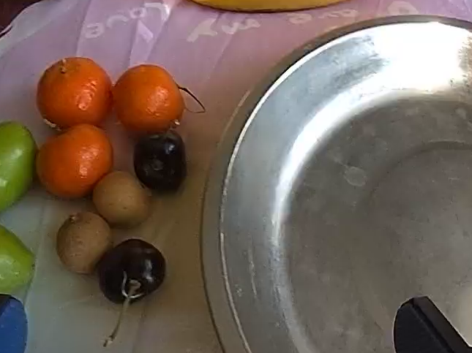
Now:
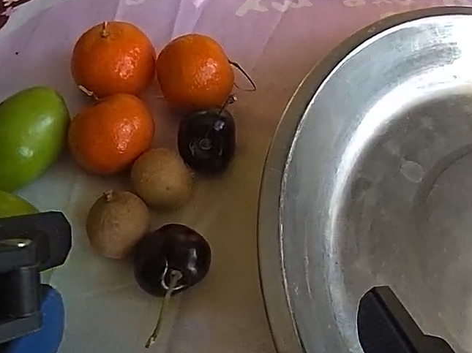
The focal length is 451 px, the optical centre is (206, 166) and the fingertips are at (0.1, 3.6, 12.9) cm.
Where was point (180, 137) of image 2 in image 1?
[135, 160]
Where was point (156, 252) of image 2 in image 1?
[115, 265]
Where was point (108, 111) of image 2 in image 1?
[68, 141]
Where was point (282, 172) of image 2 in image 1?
[222, 186]
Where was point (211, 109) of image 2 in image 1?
[162, 133]
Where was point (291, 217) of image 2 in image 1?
[233, 226]
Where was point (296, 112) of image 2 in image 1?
[235, 131]
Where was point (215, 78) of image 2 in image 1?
[164, 104]
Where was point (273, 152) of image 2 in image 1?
[214, 168]
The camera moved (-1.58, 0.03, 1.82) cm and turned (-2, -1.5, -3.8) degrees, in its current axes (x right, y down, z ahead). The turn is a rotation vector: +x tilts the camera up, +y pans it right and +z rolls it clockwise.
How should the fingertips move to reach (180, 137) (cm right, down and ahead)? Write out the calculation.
Match in image 1: (135, 160)
Lens distortion: small
Without the rotation = (135, 160) rotated by (2, 1.5, 3.8) degrees = (148, 140)
Shift in x = 148 − 180 = -32 px
Pixels from centre = 148 − 206 = -58 px
Depth = (focal length × move right − pixels from centre × move ahead) ÷ shift = (451 × (-1.58) − (-58) × 1.82) ÷ (-32) = (-712.58 − (-105.56)) ÷ (-32) = -607.02 ÷ (-32) = 19.0 cm
Right of the camera = (x − centre x) × depth ÷ focal length = (180 − 206) × 19.0 ÷ 451 = -1.1 cm
Down from the camera = (y − centre y) × depth ÷ focal length = (137 − 166) × 19.0 ÷ 451 = -1.2 cm
Offset = (right, down, depth) − fingertips = (-1.1, -1.2, 19.0) − (0.1, 3.6, 12.9) = (-1.2, -4.8, 6.1) cm
Between the fingers? no
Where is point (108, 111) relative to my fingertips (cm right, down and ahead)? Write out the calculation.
Match in image 1: (68, 141)
Lens distortion: too large to triangulate
Estimated depth ≈ 17.9 cm
Right of the camera ≈ -4.0 cm
Down from the camera ≈ -2.3 cm
Offset = (right, down, depth) − fingertips = (-4.0, -2.3, 17.9) − (0.1, 3.6, 12.9) = (-4.1, -5.9, 5.0) cm
Between the fingers? no
